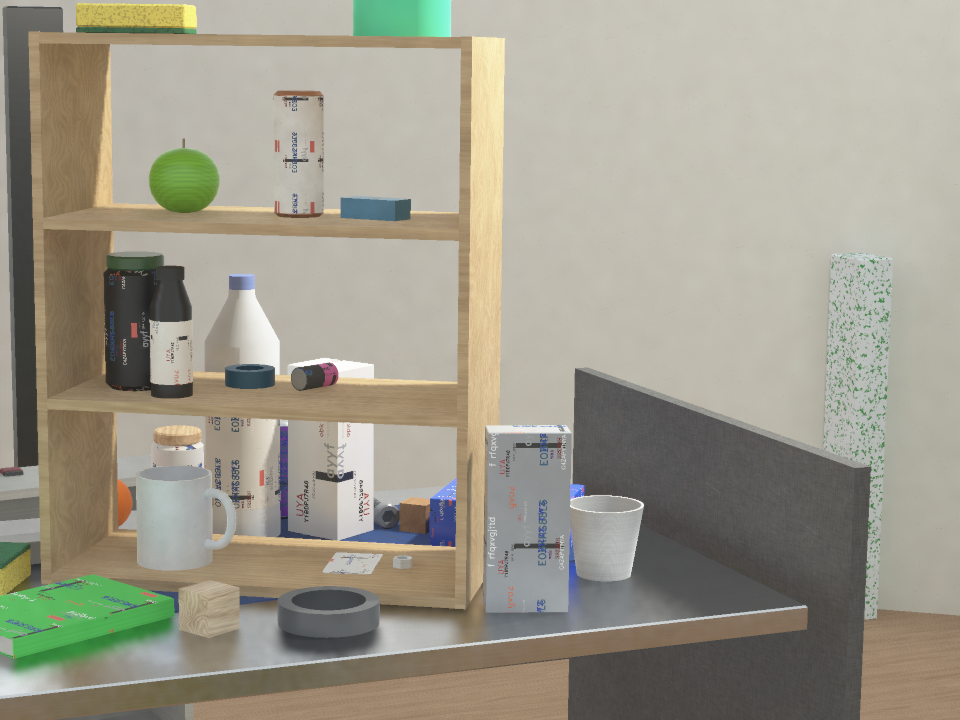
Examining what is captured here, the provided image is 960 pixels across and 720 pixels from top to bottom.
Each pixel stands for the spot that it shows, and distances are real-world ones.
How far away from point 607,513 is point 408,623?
274mm

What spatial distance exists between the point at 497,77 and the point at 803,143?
3.163 meters

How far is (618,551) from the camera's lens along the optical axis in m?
2.162

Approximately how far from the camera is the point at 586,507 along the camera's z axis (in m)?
2.222

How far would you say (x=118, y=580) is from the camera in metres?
2.110

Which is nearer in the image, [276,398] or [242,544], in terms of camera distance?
[276,398]

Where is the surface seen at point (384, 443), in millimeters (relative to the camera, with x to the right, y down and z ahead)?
(-271, 237, 5576)

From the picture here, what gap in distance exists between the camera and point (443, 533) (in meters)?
2.291

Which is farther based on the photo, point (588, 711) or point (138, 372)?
point (588, 711)

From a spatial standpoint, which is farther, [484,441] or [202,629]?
[484,441]

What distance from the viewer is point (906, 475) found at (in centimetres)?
522.6

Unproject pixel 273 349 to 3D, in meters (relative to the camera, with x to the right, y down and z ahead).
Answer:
(-0.241, -0.012, 2.301)

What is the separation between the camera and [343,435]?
2313mm

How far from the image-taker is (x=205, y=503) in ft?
7.070

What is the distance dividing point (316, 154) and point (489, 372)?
301 mm

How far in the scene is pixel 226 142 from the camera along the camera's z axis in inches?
218.83

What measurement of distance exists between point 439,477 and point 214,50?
1357mm

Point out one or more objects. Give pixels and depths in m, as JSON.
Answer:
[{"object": "book", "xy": [74, 613], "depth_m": 1.957}]
